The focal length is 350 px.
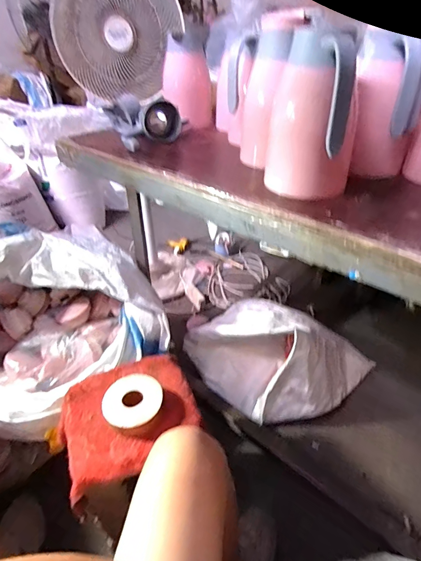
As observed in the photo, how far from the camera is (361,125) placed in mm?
598

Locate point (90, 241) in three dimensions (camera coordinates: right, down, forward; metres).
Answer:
(-0.295, -0.096, 0.869)

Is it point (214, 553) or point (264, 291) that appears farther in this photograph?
point (264, 291)

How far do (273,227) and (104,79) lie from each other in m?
0.83

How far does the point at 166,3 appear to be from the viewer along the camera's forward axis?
93.4cm

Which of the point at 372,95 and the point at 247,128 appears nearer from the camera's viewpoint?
the point at 372,95

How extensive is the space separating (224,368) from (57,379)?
0.47 m

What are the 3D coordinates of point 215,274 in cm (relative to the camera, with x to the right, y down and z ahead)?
(2.3, -2.5, 161.1)

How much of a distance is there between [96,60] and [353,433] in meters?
1.28

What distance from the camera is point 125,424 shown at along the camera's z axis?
561 millimetres

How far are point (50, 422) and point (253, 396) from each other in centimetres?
55.6

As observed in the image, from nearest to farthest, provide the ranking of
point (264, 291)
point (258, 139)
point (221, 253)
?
1. point (258, 139)
2. point (264, 291)
3. point (221, 253)

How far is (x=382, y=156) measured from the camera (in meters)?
0.62

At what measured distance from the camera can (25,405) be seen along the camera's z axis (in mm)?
722

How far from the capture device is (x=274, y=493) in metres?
0.86

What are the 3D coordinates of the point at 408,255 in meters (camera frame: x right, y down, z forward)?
(0.237, -0.030, 0.422)

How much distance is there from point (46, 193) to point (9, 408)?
152.7 centimetres

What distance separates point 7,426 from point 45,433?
76 mm

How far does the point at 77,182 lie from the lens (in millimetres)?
2052

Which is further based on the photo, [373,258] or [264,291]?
[264,291]

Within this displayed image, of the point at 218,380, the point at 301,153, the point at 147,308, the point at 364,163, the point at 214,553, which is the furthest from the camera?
the point at 218,380

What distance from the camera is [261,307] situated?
1.02 metres

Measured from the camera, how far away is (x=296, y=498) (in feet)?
2.78
